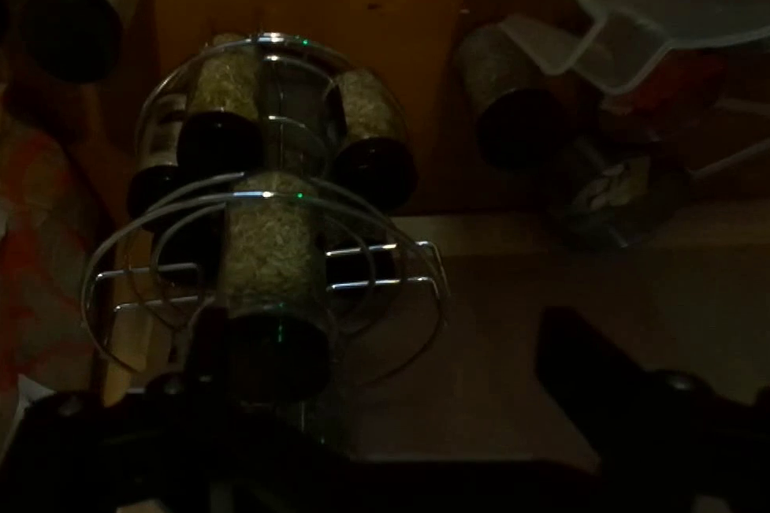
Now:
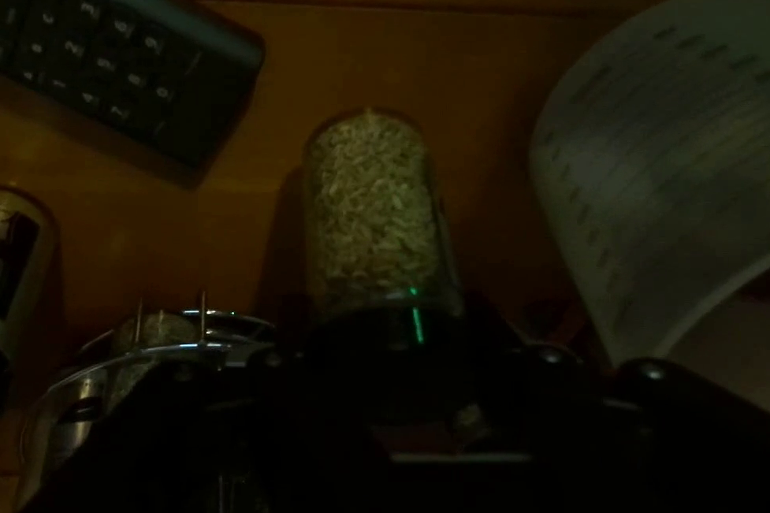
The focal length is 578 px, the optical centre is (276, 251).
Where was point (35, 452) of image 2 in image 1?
[147, 140]
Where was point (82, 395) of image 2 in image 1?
[176, 108]
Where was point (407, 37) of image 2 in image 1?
out of view
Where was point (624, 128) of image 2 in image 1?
out of view
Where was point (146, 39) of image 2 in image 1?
out of view
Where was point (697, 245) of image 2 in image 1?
out of view
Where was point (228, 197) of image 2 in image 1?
out of view
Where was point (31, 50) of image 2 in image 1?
out of view
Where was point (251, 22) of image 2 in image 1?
out of view
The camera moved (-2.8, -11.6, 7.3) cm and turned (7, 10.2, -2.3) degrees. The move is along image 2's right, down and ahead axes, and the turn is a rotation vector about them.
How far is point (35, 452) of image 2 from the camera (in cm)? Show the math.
In image 1: (147, 140)
Lens distortion: small
With the camera's turn undone = (147, 140) rotated by (-7, -10.2, 2.3) degrees = (40, 200)
Disparity in y = 200 − 452 = -252 px
Pixels from centre = 200 − 251 = -51 px
Depth = (focal length × move down − pixels from centre × move ahead) ÷ disparity = (578 × (-11.6) − (-51) × 7.3) ÷ (-252) = (-6704.8 − (-372.3)) ÷ (-252) = -6332.5 ÷ (-252) = 25.1 cm
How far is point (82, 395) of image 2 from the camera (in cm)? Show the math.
In image 1: (176, 108)
Lens distortion: small
With the camera's turn undone = (176, 108) rotated by (-7, -10.2, 2.3) degrees = (74, 170)
Disparity in y = 170 − 395 = -225 px
Pixels from centre = 170 − 251 = -81 px
Depth = (focal length × move down − pixels from centre × move ahead) ÷ disparity = (578 × (-11.6) − (-81) × 7.3) ÷ (-225) = (-6704.8 − (-591.3)) ÷ (-225) = -6113.5 ÷ (-225) = 27.2 cm
